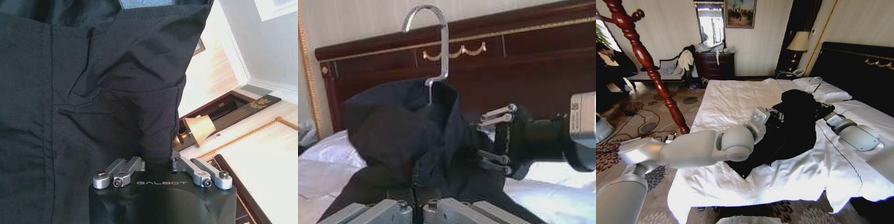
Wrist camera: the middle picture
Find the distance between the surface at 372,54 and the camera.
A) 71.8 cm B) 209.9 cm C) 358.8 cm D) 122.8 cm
B)
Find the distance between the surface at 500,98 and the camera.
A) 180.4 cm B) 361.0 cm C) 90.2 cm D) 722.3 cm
A)
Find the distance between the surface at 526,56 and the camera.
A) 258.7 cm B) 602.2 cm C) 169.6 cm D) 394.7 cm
C)
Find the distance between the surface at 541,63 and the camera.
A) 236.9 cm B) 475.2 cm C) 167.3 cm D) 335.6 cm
C)
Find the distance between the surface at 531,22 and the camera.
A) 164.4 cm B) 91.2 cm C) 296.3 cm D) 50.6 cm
A)
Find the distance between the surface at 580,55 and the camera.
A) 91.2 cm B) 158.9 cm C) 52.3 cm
B)
